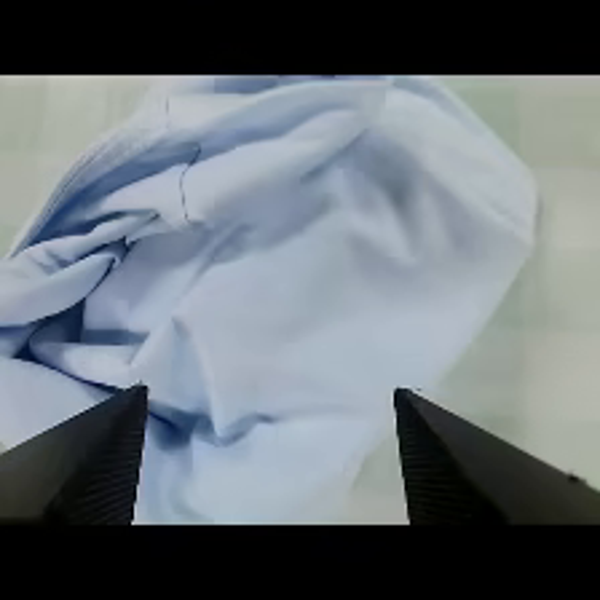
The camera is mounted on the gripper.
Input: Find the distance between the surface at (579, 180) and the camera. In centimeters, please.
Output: 30.2
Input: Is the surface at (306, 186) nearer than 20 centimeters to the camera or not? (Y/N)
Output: N
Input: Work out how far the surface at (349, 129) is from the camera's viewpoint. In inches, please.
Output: 11.7
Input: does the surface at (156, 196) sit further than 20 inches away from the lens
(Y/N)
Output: N
